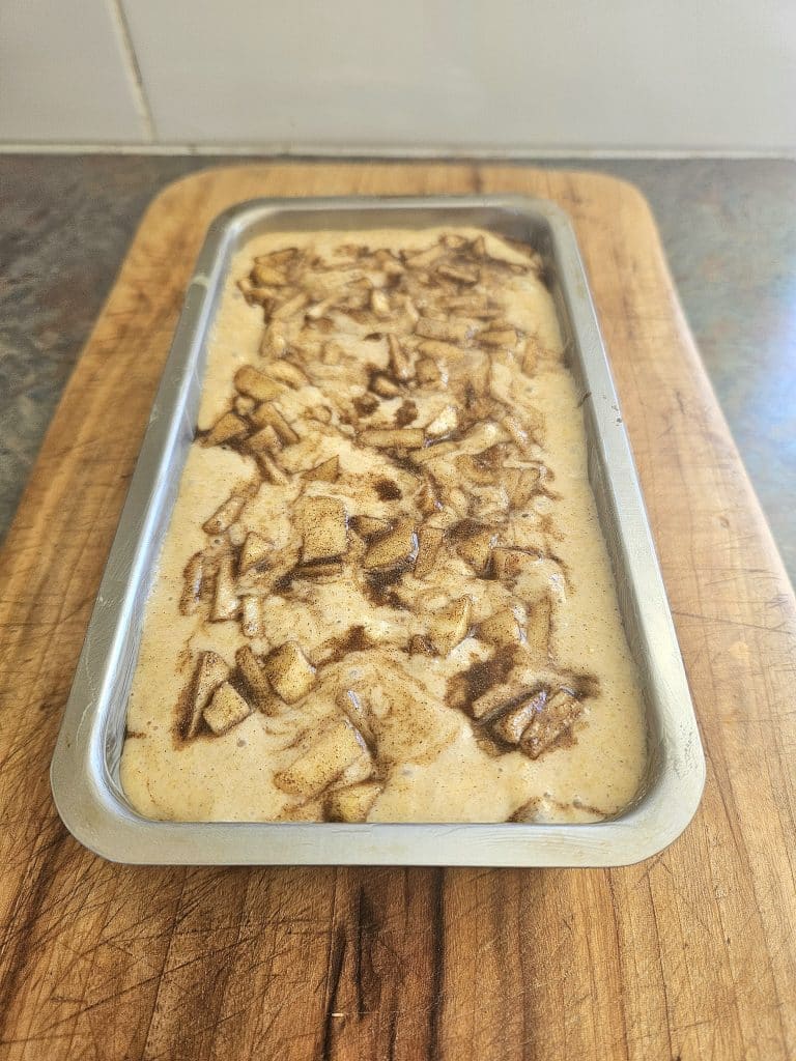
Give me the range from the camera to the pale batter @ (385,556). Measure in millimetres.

It's 335mm away.

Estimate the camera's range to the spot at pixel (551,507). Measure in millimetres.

Its depth is about 348mm.

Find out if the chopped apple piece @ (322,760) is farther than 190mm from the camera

Yes.

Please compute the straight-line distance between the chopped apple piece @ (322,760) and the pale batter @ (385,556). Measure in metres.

It comes to 0.07m.

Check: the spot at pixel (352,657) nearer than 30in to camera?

Yes.

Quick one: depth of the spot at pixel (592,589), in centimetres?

I'd estimate 33cm.

